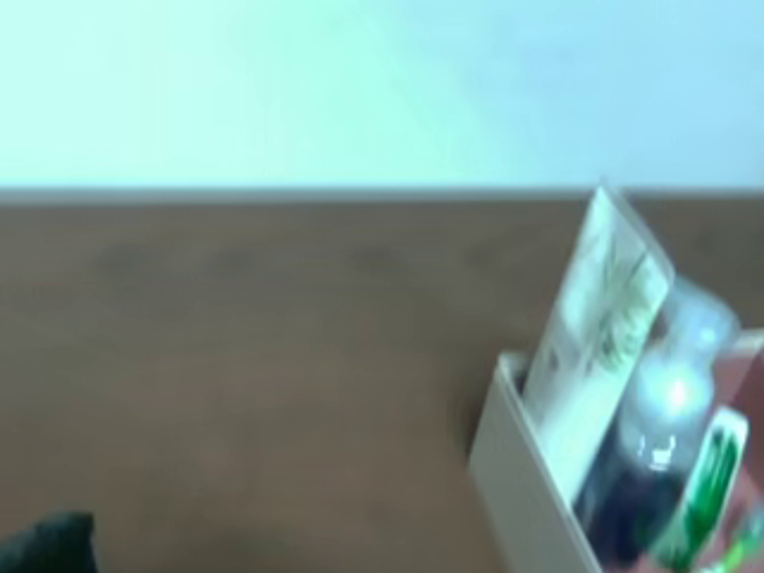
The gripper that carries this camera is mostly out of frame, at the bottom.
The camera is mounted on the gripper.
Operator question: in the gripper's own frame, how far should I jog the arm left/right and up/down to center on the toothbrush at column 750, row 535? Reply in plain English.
Move 17.8 cm to the right and 27.3 cm down.
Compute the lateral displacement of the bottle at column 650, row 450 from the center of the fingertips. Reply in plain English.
About 9.8 cm to the right.
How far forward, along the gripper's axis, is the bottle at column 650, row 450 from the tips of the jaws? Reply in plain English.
23.9 cm or so.
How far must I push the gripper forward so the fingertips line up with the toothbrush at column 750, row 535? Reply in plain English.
27.7 cm from the fingertips.
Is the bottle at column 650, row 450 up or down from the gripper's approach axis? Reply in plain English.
In the end effector's frame, the vertical direction toward the bottle at column 650, row 450 is down.
